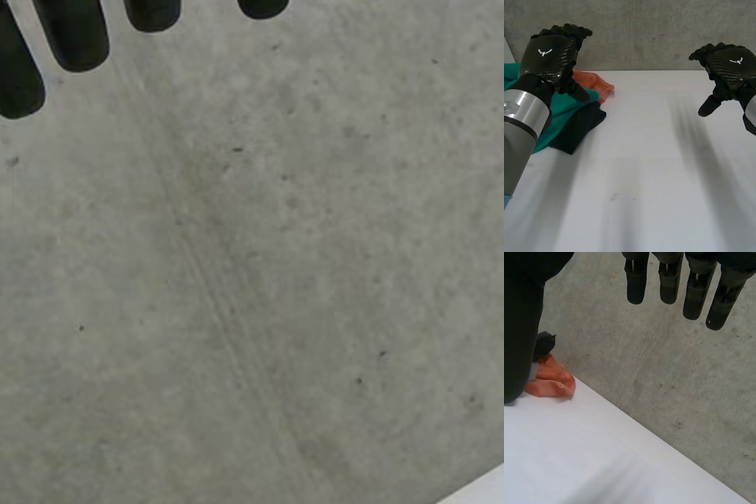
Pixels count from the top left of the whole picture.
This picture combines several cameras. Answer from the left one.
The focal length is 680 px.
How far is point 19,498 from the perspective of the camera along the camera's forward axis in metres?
0.618

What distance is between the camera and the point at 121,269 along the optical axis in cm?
66.8

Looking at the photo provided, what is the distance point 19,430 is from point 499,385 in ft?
1.656

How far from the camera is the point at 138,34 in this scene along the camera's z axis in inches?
27.63

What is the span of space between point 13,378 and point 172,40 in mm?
371

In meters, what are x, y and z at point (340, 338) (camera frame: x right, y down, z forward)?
(0.093, 0.091, 0.712)

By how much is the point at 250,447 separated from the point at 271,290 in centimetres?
15.9

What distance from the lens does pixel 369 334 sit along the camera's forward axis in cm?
72.0

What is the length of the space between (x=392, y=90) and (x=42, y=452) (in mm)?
526

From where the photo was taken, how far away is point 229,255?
69.6cm

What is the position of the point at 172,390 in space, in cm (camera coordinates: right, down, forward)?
(-7.7, 13.5, 66.3)

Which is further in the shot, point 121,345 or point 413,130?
point 413,130

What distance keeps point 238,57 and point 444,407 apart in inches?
17.24

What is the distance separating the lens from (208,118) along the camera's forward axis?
0.710m

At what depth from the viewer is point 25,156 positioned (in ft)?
2.167

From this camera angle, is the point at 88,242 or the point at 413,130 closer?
the point at 88,242

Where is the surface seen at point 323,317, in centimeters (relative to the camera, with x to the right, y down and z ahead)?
(7.5, 6.9, 71.1)

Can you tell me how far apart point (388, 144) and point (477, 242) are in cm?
15.2

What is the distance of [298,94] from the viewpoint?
29.09 inches

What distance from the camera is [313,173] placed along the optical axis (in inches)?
28.75
